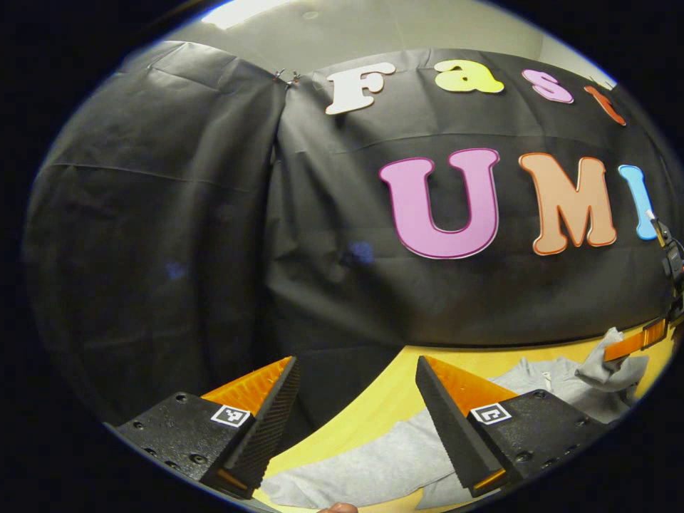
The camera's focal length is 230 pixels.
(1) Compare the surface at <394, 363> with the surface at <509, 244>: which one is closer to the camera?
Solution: The surface at <509, 244> is nearer.
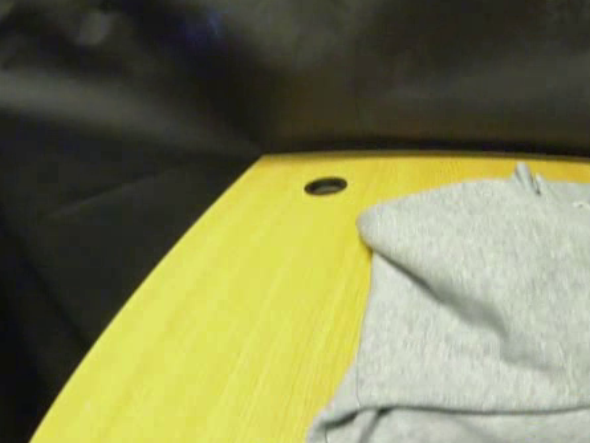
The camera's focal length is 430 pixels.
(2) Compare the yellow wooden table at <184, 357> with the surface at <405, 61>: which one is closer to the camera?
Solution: The yellow wooden table at <184, 357> is nearer.
